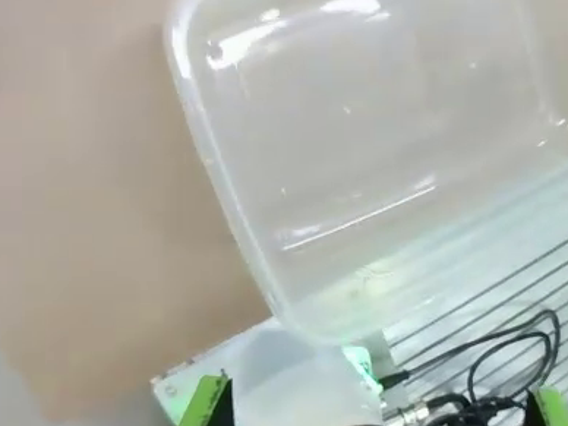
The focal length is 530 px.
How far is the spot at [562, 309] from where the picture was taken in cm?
Around 65.1 centimeters.
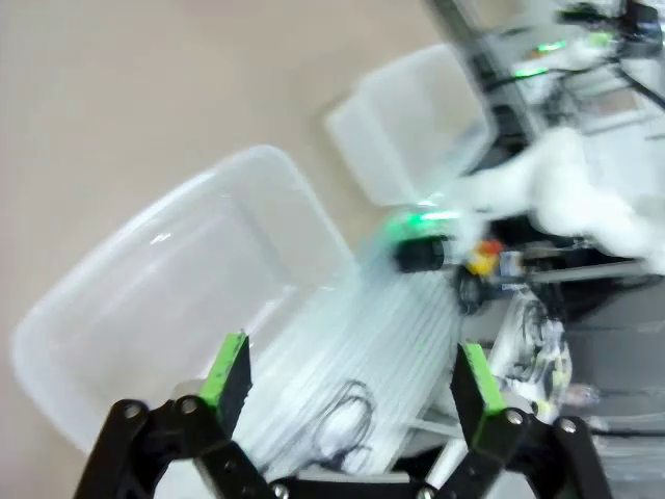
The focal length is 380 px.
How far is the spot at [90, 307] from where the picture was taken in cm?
Around 33.3 centimeters.
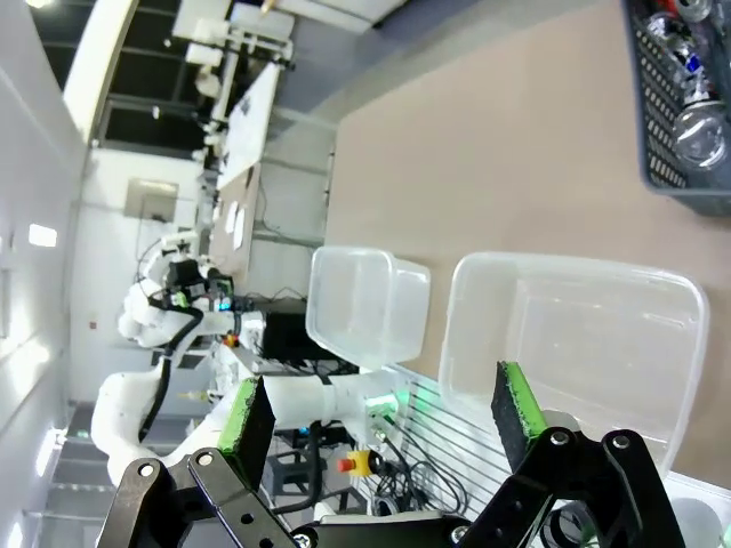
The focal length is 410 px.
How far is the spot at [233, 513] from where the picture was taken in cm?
Around 7.8 centimeters.
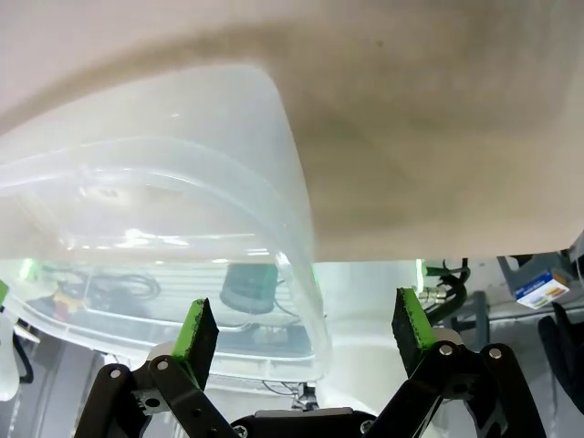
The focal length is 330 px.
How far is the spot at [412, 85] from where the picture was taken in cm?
Around 14.3 centimeters.
